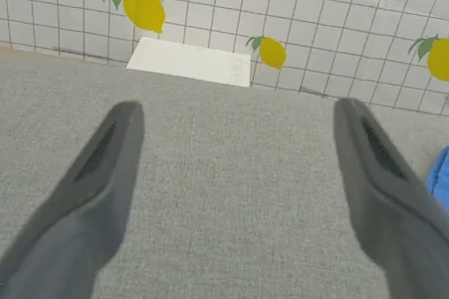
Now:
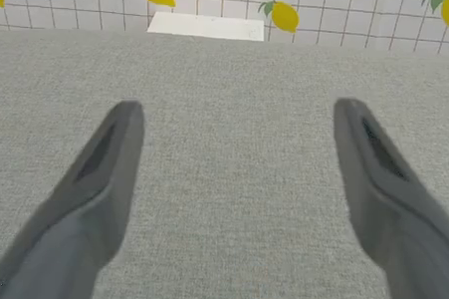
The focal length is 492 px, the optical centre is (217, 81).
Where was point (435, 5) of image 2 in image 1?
[422, 54]
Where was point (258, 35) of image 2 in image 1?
[244, 69]
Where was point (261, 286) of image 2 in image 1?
out of view
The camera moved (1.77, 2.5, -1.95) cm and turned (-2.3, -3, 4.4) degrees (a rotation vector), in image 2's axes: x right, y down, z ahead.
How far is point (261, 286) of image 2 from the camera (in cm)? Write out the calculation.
Same point in image 1: out of view, so can't triangulate
Estimated depth: about 23.9 cm
